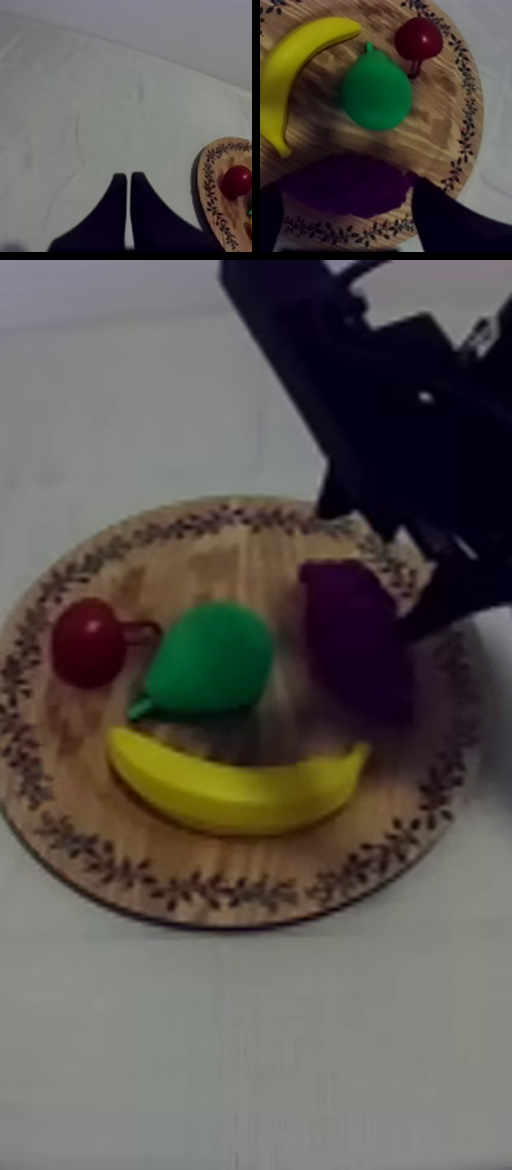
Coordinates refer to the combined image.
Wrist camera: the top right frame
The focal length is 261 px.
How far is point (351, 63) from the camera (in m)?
0.26
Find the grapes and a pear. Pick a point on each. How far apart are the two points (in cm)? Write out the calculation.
Grapes: at (347, 185), depth ≈ 20.9 cm
Pear: at (376, 94), depth ≈ 21.5 cm
Gap in the image plane ≈ 7.8 cm
Depth gap = 21.5 - 20.9 = 0.6 cm
Total distance = sqrt(gap in the image plane^2 + depth gap^2) = sqrt(7.8^2 + 0.6^2) = 7.8 cm
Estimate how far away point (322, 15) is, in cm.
25.0
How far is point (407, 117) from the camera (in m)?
0.28
